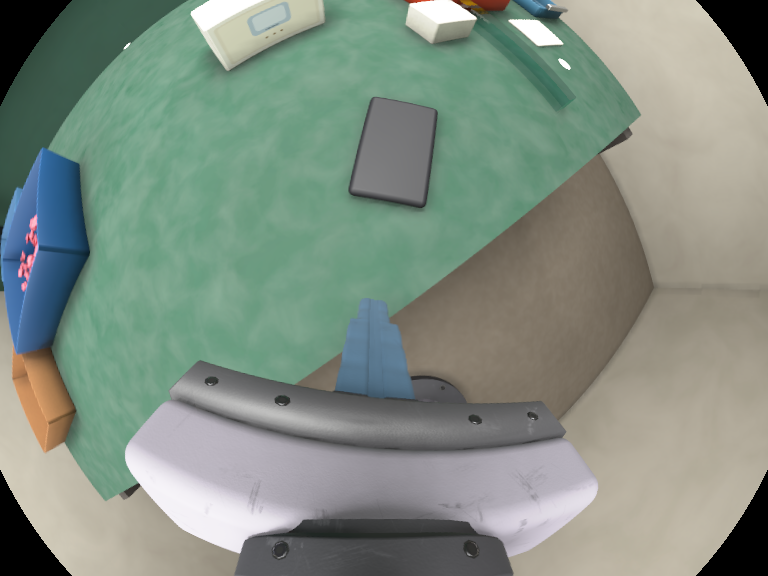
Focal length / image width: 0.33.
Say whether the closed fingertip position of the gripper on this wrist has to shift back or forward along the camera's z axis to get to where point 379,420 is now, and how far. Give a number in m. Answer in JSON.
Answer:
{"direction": "back", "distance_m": 0.142}

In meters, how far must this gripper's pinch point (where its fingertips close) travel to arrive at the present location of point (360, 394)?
0.121

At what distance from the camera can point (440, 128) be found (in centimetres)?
27.2

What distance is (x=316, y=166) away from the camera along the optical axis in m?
0.260

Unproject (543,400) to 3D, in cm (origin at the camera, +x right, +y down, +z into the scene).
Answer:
(85.6, 60.4, 109.7)

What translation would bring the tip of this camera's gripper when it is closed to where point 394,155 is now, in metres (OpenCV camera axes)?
(0.021, -0.165, 0.047)

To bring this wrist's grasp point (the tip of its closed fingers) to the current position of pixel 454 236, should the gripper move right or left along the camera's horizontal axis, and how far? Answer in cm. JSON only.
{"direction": "right", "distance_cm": 8.9}

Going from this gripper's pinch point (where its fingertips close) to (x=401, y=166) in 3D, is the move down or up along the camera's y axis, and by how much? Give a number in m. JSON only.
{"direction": "up", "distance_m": 0.151}

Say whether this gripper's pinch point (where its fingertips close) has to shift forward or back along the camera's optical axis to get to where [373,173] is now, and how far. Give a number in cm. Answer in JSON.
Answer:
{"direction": "forward", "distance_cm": 4.5}

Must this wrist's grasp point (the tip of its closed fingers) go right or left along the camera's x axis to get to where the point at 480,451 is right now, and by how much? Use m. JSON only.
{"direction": "right", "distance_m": 0.036}

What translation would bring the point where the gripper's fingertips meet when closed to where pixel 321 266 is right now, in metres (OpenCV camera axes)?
(-0.056, -0.043, 0.056)

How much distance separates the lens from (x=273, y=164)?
256mm

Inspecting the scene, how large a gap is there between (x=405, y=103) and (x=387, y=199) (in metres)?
0.133

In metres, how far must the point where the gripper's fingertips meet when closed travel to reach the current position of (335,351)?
0.087

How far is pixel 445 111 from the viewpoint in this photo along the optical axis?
10.70 inches

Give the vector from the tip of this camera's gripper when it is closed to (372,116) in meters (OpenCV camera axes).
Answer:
(-0.003, -0.219, 0.043)

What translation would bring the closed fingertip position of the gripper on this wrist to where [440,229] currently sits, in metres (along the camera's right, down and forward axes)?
(0.072, -0.085, 0.066)

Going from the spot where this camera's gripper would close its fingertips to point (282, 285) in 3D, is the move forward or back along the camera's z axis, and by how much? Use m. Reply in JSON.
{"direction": "forward", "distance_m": 0.053}

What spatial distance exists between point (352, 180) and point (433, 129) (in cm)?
11.7

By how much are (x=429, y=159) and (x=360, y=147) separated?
0.254ft
